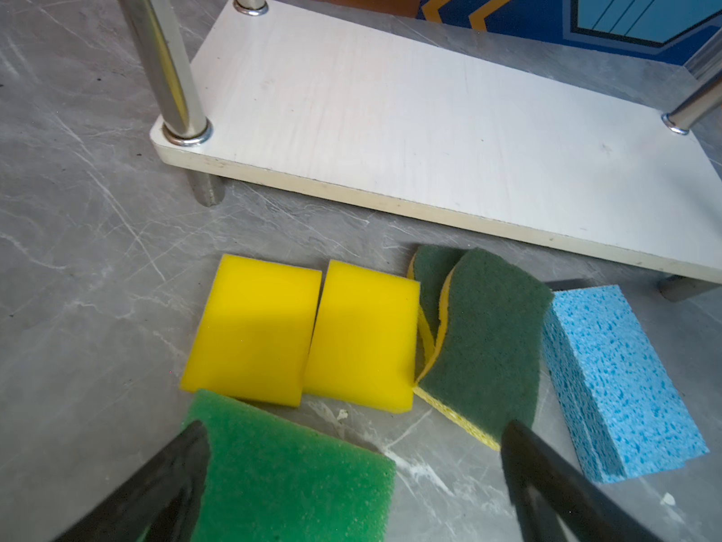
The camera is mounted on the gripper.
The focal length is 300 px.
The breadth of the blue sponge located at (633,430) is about 8.3 cm.
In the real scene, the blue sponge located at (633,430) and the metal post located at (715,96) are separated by 32.1 cm, point to point.
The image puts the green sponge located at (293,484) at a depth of 15.1 cm.
